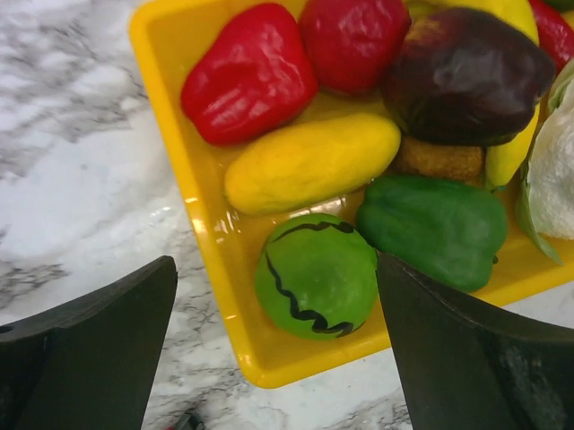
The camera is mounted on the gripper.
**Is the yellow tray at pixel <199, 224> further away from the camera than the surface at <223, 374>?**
No.

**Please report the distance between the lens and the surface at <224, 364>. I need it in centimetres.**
27.3

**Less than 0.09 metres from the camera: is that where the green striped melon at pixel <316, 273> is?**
No.

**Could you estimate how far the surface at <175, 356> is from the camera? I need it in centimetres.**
27.1

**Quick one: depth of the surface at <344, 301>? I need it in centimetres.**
19.6

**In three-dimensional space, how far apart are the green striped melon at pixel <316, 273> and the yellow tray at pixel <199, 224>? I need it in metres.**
0.075

